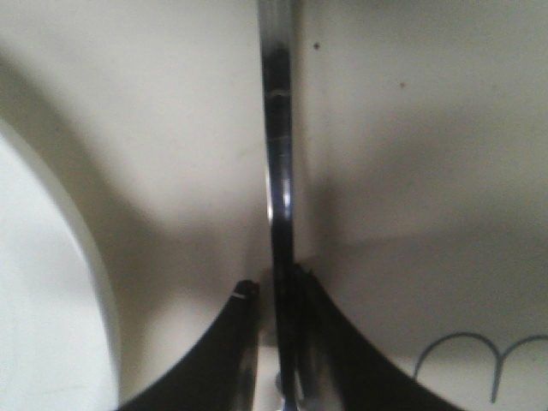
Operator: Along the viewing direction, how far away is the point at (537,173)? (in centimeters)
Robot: Its depth is about 11.4 cm.
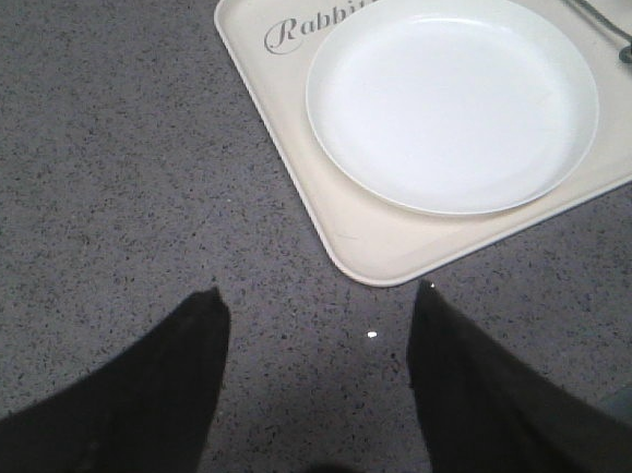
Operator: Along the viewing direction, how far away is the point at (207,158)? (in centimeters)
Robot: Its depth is about 35.2 cm.
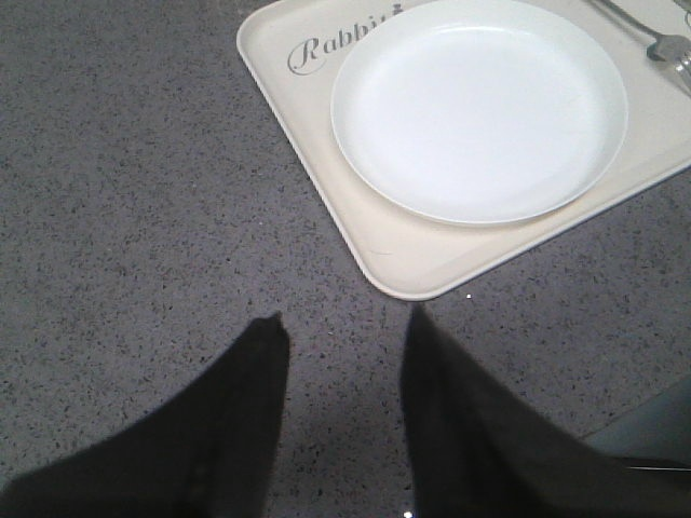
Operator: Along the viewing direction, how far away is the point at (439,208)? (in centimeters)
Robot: Its depth is about 32.1 cm.
